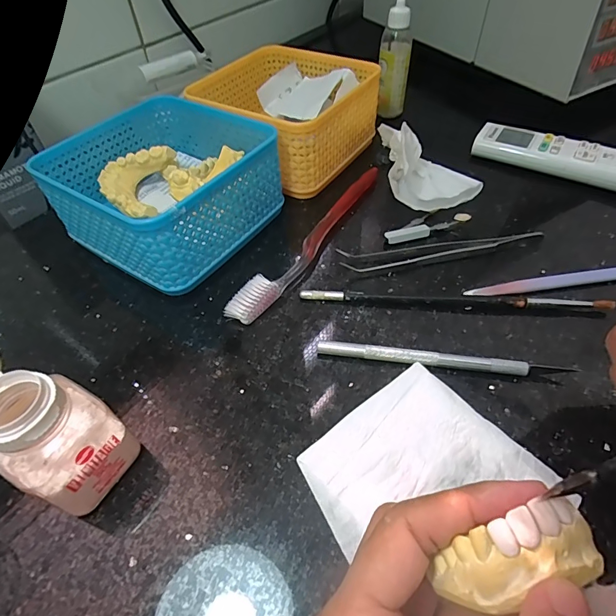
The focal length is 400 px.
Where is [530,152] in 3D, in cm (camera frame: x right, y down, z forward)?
(20.5, -14.3, 36.9)

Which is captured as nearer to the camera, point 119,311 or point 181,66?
point 119,311

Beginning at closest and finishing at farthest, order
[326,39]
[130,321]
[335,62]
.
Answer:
[130,321], [335,62], [326,39]

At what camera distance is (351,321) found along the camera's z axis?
0.824 ft

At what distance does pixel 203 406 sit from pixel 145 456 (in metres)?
0.036

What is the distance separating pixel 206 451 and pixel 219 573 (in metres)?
0.053

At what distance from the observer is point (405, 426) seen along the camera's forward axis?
19.9cm

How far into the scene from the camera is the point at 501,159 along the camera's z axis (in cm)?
38.6

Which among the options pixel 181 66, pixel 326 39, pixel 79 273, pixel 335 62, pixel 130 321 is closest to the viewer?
pixel 130 321

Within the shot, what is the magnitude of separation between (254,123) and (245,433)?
218 millimetres

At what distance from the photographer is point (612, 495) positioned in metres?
0.180

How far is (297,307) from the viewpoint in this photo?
260 millimetres

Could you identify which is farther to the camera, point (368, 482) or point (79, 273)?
point (79, 273)

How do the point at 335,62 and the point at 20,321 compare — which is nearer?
the point at 20,321

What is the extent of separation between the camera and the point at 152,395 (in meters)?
0.223

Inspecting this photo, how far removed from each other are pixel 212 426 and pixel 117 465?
0.153 feet

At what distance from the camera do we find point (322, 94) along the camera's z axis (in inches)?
14.07

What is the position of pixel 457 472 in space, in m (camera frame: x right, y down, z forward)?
(0.070, 0.077, 0.187)

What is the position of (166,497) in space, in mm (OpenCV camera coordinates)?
(-67, 89, 189)

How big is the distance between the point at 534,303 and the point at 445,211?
9.8 cm

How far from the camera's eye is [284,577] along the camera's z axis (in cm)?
16.7

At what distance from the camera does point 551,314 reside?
0.822ft

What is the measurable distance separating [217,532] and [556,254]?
0.899 ft
